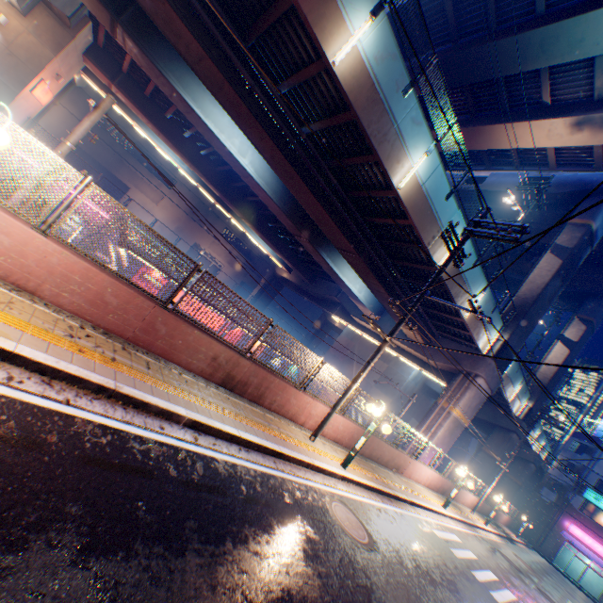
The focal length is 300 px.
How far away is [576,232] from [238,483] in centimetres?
2840

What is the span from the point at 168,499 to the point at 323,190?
43.8 feet

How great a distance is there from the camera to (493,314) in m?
20.0

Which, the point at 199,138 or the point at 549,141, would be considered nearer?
the point at 549,141

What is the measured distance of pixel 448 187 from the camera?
1355 centimetres

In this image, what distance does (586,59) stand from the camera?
56.2 feet

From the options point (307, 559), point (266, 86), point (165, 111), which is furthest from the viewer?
point (165, 111)

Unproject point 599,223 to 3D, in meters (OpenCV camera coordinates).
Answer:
(22.25, -5.80, 22.50)

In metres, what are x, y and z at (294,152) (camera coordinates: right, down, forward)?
(-0.30, -6.42, 12.96)

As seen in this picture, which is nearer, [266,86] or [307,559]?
[307,559]

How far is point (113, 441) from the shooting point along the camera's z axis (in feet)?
13.3

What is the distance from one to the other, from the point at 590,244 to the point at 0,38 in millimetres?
39918

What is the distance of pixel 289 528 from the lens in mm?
5156

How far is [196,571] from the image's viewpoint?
3.27m

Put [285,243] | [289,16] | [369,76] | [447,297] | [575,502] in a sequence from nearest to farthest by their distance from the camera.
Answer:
[289,16]
[369,76]
[447,297]
[285,243]
[575,502]

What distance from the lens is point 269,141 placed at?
1249 centimetres

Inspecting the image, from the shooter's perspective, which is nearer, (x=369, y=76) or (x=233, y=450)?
(x=233, y=450)

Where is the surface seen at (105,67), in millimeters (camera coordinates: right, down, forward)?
(-13734, -16368, 21078)

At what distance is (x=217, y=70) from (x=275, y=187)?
8.27 metres

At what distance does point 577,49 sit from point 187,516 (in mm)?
25492

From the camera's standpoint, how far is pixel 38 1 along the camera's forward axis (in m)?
16.0

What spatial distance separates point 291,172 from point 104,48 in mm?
18902

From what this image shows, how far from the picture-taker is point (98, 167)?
40906 millimetres
